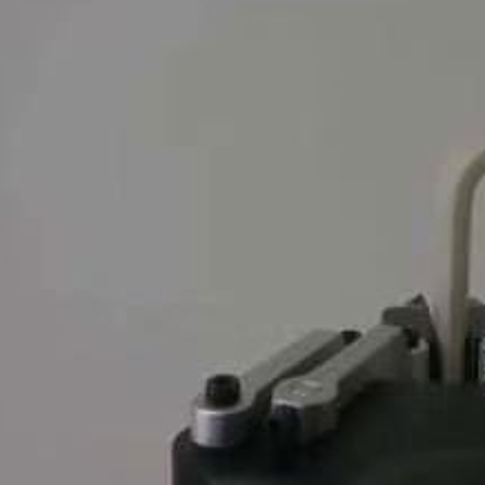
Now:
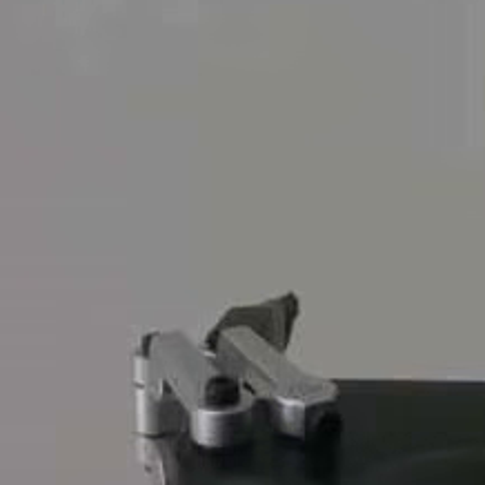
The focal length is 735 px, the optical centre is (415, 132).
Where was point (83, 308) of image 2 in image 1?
[192, 42]
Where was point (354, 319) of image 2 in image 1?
[474, 70]
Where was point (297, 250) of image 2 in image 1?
out of view
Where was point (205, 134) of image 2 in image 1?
out of view
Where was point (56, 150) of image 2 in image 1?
out of view
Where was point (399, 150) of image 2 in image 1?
out of view
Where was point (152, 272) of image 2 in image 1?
[263, 9]
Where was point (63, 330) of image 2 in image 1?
[171, 65]
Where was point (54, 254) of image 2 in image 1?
out of view
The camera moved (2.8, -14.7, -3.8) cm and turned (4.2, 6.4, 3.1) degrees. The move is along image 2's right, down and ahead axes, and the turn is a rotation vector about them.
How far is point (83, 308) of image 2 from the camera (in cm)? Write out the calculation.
Same point in image 1: (192, 42)
Lens distortion: small
Without the rotation = (192, 42) rotated by (-4.2, -6.4, -3.1) degrees = (97, 109)
Shift in y = 109 - 308 = -199 px
Pixels from centre = 109 - 132 = -23 px
Depth = (focal length * move down - pixels from centre * move ahead) / shift = (735 * (-14.7) - (-23) * (-3.8)) / (-199) = (-10804.5 - 87.4) / (-199) = -10891.9 / (-199) = 54.7 cm
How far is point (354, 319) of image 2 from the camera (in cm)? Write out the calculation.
Same point in image 1: (474, 70)
Lens distortion: small
Without the rotation = (474, 70) rotated by (-4.2, -6.4, -3.1) degrees = (390, 123)
Shift in y = 123 - 319 = -196 px
Pixels from centre = 123 - 132 = -9 px
Depth = (focal length * move down - pixels from centre * move ahead) / shift = (735 * (-14.7) - (-9) * (-3.8)) / (-196) = (-10804.5 - 34.2) / (-196) = -10838.7 / (-196) = 55.3 cm
